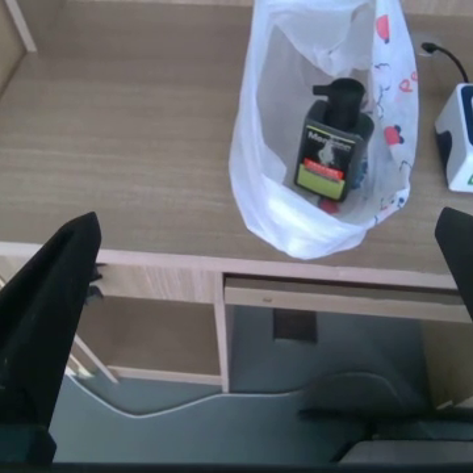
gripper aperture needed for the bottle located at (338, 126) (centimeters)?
5.9 cm
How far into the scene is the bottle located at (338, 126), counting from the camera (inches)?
15.9 in
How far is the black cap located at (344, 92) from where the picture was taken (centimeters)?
38.2 cm
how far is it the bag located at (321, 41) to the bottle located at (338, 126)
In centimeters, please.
22.3 cm
